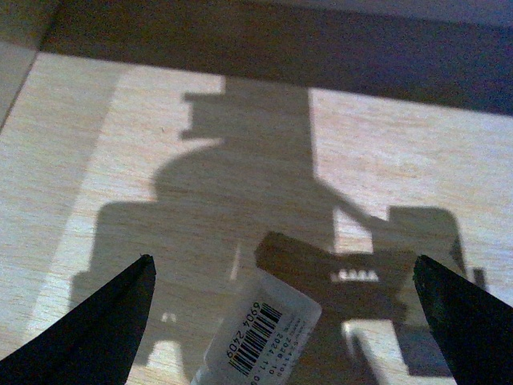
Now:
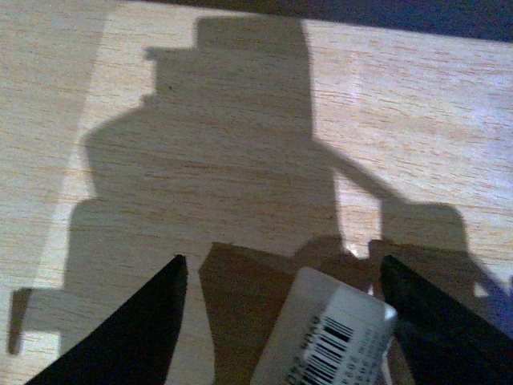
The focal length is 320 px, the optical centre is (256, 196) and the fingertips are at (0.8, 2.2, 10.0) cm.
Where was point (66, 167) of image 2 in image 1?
[79, 188]
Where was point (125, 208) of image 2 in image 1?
[120, 221]
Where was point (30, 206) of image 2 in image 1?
[49, 217]
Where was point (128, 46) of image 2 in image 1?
[134, 98]
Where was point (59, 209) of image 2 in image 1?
[71, 220]
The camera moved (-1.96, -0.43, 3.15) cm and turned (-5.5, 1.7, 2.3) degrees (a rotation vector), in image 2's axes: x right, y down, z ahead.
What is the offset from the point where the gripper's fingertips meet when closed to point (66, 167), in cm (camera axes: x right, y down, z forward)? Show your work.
In image 1: (79, 188)
Lens distortion: small
Without the rotation = (79, 188) rotated by (5.5, -1.7, -2.3) degrees = (64, 164)
Shift in y = 164 - 167 = -3 px, too small to triangulate
Depth by eye ≈ 11.7 cm
Right of the camera = (x - centre x) · depth / focal length = (66 - 256) · 11.7 / 320 = -6.9 cm
Down from the camera = (y - centre y) · depth / focal length = (167 - 196) · 11.7 / 320 = -1.1 cm
From the fingertips = (right, down, depth) - fingertips = (-6.9, -1.1, 11.7) - (0.8, 2.2, 10.0) = (-7.7, -3.3, 1.7) cm
Between the fingers? no
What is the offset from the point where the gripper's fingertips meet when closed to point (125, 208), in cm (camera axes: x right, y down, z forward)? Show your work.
In image 1: (120, 221)
Lens distortion: small
Without the rotation = (120, 221) rotated by (5.5, -1.7, -2.3) degrees = (110, 196)
Shift in x = 110 - 125 = -15 px
Pixels from centre = 110 - 256 = -146 px
Depth = (focal length · move right - pixels from centre · move ahead) / shift = (320 · (-1.96) - (-146) · 3.15) / (-15) = (-627.2 - (-459.9)) / (-15) = -167.3 / (-15) = 11.2 cm
Right of the camera = (x - centre x) · depth / focal length = (125 - 256) · 11.2 / 320 = -4.6 cm
Down from the camera = (y - centre y) · depth / focal length = (208 - 196) · 11.2 / 320 = 0.4 cm
From the fingertips = (right, down, depth) - fingertips = (-4.6, 0.4, 11.2) - (0.8, 2.2, 10.0) = (-5.4, -1.8, 1.2) cm
Between the fingers? no
